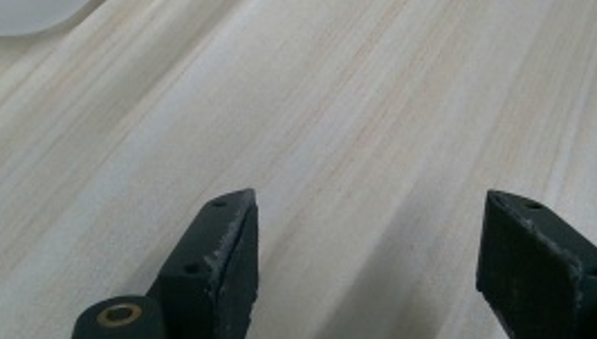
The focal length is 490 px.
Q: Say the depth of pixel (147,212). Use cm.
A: 12.3
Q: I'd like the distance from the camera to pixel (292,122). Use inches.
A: 5.4
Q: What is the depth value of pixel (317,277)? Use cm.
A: 12.0
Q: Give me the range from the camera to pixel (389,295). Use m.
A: 0.120
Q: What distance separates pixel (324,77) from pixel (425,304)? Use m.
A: 0.070
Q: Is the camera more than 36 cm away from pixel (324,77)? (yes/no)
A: No
